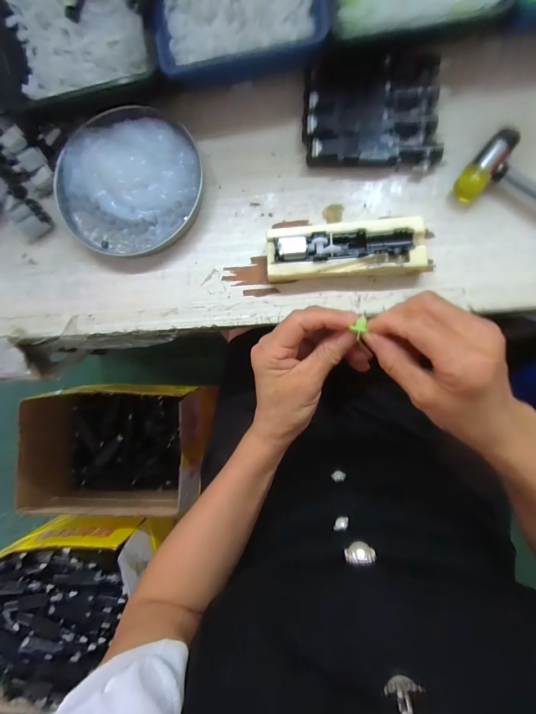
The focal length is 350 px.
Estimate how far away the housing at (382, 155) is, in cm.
32.0
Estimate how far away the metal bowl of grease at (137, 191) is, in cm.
33.8
